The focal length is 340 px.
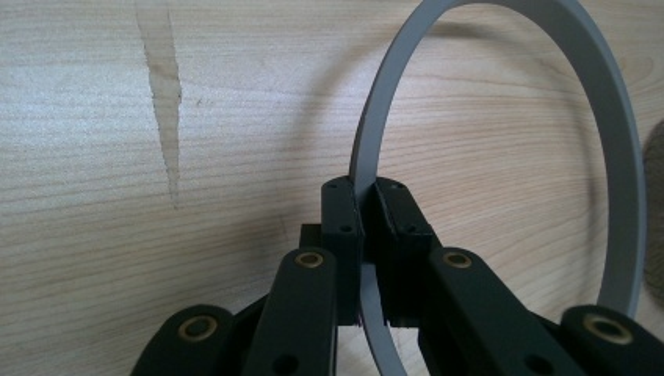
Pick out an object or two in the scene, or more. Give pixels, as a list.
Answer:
- flat grey plastic ring (619,157)

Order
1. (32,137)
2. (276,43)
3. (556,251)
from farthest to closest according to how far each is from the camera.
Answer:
(556,251) → (276,43) → (32,137)

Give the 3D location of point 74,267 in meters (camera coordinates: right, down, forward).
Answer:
(-0.077, 0.024, 0.101)

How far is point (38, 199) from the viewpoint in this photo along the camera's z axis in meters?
0.098

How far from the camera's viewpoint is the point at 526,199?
0.193m

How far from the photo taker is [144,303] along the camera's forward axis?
109 millimetres

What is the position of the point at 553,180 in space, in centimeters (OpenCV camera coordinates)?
(13.5, -0.4, 20.3)

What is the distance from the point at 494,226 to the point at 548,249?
5.0cm

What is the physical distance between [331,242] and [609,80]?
196 millimetres

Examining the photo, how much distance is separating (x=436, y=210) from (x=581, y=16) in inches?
4.59

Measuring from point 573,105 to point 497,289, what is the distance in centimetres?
20.9

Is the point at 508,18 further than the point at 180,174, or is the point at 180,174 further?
the point at 508,18

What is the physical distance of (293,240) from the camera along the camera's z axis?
0.432 ft

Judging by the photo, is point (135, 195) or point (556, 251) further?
point (556, 251)

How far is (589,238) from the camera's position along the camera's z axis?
0.219 metres

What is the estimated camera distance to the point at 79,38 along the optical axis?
0.103 metres

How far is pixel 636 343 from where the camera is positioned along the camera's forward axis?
0.170ft

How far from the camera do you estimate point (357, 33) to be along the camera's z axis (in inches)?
5.73
